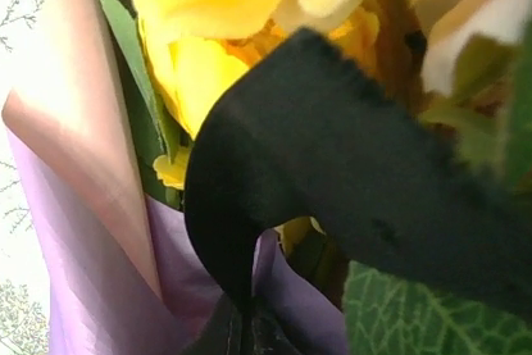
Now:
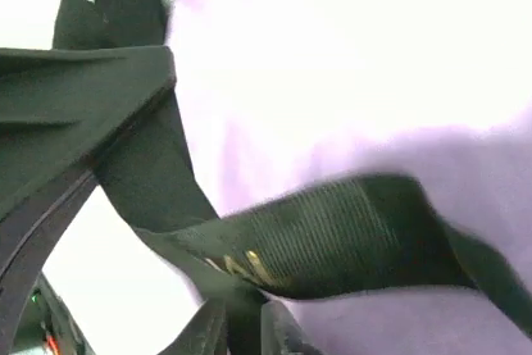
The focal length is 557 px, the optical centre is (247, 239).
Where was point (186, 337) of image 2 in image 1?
on the gripper
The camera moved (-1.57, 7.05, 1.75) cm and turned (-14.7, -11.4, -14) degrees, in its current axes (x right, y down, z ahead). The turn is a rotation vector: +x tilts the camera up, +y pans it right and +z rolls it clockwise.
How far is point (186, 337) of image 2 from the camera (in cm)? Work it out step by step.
Match in image 1: it moves with the camera, so can't triangulate
Depth ≈ 11.5 cm
